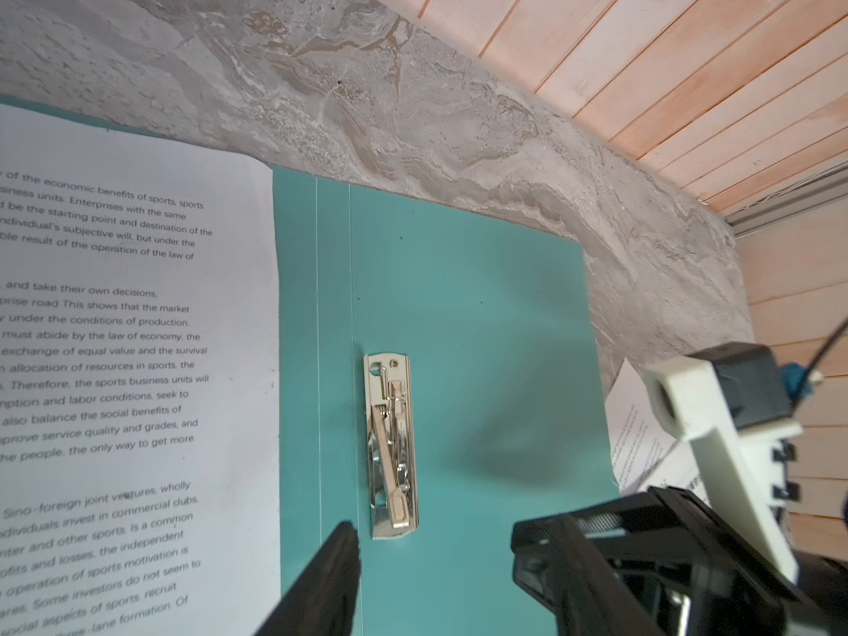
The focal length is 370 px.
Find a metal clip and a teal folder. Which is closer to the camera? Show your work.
Metal clip: at (388, 377), depth ≈ 23.1 cm
Teal folder: at (458, 289), depth ≈ 27.6 cm
Comparison: 23.1 < 27.6
Closer: metal clip
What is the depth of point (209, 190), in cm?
19.8
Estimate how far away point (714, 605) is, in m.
0.149
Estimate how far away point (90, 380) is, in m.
0.158
